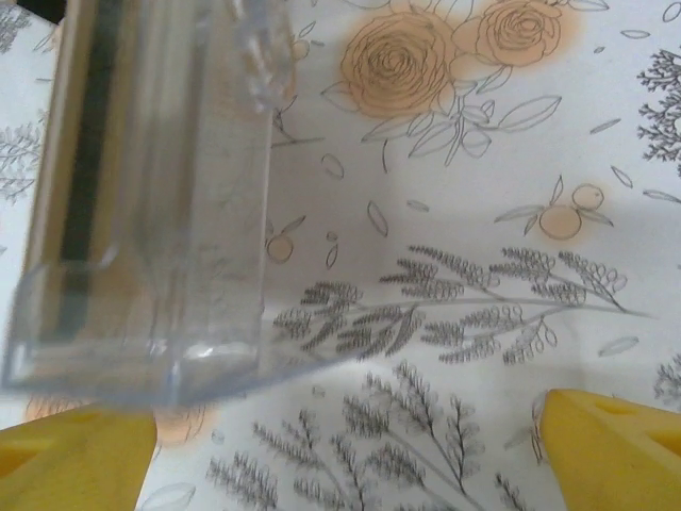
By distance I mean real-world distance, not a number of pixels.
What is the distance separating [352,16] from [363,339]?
117 millimetres

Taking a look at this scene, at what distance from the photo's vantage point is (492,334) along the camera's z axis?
124mm

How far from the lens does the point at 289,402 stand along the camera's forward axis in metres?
0.133

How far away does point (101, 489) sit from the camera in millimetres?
75

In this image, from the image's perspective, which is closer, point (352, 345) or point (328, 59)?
point (352, 345)

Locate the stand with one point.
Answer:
(150, 203)

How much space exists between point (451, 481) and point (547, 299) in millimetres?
60

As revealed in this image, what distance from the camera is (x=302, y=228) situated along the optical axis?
14.3cm

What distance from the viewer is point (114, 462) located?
0.259 feet

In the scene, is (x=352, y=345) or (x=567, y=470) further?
(x=352, y=345)

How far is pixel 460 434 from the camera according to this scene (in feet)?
0.396

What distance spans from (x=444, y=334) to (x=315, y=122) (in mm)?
86

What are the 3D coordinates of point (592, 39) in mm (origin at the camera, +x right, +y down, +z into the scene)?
(80, -69, 133)

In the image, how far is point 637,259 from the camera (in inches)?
4.67

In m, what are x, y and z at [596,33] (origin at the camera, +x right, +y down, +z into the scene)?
(0.082, -0.072, 0.133)

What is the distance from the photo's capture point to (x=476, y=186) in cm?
13.3

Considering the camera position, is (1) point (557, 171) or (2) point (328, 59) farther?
(2) point (328, 59)

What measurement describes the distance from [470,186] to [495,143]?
0.054 ft
